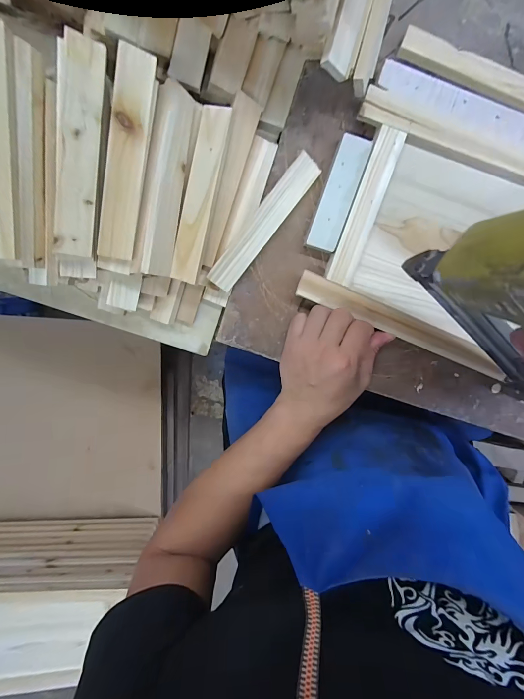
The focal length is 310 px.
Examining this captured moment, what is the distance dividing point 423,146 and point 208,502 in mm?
428

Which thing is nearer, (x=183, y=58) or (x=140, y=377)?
(x=183, y=58)

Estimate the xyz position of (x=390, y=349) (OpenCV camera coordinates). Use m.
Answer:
(0.152, 0.000, 0.364)

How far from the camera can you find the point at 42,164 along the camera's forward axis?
24.3 cm

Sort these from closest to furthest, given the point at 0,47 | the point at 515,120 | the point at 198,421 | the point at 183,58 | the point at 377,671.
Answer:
1. the point at 0,47
2. the point at 377,671
3. the point at 183,58
4. the point at 515,120
5. the point at 198,421

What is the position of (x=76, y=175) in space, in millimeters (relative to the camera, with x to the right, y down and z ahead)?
(-145, -136, 241)

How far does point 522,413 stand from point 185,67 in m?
0.533

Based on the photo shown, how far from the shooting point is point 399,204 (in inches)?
12.68

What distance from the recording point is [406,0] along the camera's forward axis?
29.5cm

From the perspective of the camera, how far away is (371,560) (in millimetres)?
210

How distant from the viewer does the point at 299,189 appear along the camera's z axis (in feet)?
1.027

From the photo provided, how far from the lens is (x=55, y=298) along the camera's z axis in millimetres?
332

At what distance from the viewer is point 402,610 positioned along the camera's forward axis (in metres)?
0.206

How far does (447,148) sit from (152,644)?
50.2 cm

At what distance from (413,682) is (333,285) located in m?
0.336

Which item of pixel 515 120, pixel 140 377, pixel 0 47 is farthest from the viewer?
pixel 140 377

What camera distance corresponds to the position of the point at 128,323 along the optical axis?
35.2cm

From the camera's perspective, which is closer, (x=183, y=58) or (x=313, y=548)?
(x=313, y=548)

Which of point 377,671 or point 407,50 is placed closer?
point 377,671

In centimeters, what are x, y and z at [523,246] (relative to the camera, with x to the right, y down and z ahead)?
(14.1, -5.6, 16.6)

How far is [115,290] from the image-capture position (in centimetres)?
29.5

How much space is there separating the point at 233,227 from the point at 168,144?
89 mm

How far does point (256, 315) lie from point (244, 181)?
135 millimetres
